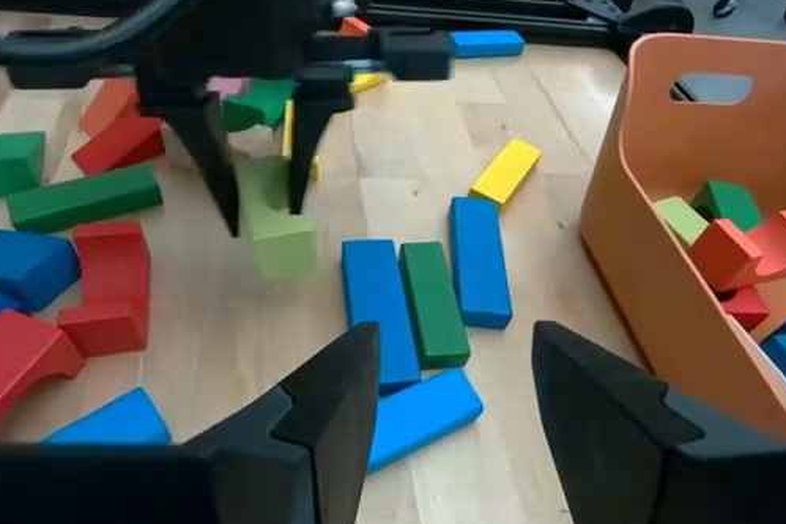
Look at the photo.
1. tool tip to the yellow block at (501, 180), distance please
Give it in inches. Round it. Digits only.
10
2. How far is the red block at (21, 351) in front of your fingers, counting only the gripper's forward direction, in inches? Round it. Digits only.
3
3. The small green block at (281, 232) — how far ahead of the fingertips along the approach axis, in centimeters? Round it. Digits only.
13
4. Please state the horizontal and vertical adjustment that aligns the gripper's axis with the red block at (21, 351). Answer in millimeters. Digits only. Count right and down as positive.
[-164, 52]
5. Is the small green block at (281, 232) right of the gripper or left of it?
left
